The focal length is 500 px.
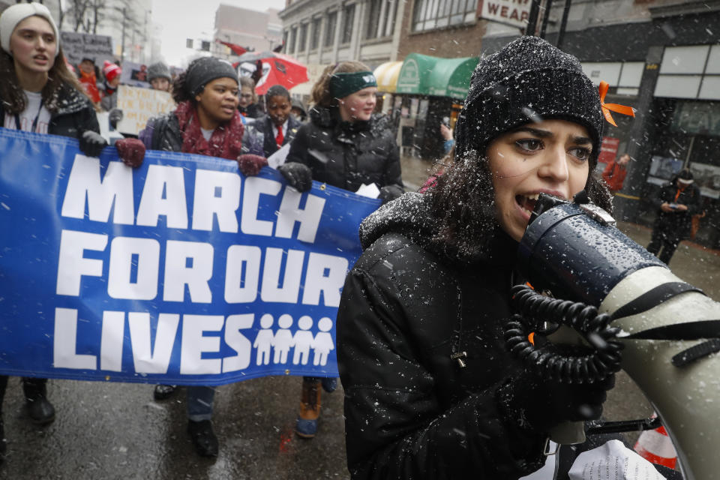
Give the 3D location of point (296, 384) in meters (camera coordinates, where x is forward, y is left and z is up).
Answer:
(3.66, 0.47, -1.06)

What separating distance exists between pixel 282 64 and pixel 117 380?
27.5ft

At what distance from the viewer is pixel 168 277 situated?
259cm

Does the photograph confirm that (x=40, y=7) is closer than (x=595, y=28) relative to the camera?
Yes

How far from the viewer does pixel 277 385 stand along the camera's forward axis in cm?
357

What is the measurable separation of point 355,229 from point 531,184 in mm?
1801

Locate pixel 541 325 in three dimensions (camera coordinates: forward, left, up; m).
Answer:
(1.00, -0.36, -0.17)

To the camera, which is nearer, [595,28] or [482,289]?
[482,289]

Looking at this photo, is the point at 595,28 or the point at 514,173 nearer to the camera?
the point at 514,173

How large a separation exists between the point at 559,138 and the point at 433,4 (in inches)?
919

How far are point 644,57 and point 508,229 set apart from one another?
1292cm

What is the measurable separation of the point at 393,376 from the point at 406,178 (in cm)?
1363

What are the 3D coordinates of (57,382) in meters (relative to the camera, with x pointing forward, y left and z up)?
(3.22, 1.96, -0.93)

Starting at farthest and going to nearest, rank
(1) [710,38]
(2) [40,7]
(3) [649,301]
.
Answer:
1. (1) [710,38]
2. (2) [40,7]
3. (3) [649,301]

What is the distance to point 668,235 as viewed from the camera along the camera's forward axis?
7.52m

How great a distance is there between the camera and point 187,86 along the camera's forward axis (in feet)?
10.6

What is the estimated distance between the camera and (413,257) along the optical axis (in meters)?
1.21

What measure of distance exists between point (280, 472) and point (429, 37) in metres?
22.4

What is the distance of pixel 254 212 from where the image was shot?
272 centimetres

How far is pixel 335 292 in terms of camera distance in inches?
116

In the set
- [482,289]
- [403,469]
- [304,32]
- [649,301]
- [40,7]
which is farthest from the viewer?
[304,32]

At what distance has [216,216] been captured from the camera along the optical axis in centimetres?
265

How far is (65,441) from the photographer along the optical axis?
2664 mm
